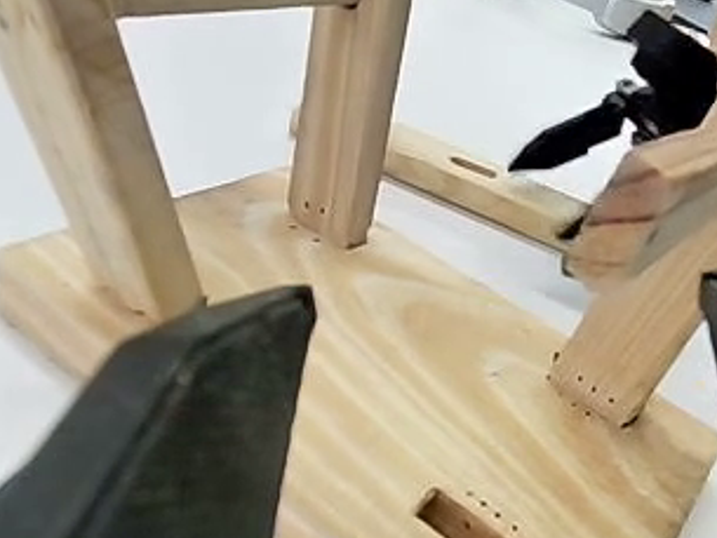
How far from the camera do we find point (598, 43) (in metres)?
0.809

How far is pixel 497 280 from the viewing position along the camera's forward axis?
359 mm

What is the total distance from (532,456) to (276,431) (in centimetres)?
16.6

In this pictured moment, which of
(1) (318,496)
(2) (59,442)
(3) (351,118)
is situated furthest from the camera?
(3) (351,118)

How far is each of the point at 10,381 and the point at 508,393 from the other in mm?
171

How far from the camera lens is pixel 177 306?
228 mm

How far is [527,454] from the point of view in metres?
0.234

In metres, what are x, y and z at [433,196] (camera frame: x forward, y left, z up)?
(0.416, -0.045, 0.043)

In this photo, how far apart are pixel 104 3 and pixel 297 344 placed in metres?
0.133

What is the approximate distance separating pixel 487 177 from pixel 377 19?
158 mm

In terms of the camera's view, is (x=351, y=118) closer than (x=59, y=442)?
No

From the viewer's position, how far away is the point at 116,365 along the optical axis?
0.239 feet

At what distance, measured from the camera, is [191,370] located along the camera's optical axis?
0.233ft

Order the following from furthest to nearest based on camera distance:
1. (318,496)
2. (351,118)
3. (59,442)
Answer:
(351,118) → (318,496) → (59,442)

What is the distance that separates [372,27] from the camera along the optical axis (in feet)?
0.892

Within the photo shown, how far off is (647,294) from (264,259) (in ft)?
0.501

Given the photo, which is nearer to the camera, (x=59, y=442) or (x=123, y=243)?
(x=59, y=442)

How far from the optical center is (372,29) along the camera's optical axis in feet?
0.892

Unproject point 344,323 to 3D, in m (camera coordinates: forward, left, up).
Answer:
(0.276, 0.005, -0.021)

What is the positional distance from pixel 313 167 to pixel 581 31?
65.6 cm

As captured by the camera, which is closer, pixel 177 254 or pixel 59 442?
pixel 59 442

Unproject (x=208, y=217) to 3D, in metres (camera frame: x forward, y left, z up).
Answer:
(0.316, 0.063, 0.022)

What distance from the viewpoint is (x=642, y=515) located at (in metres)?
0.221
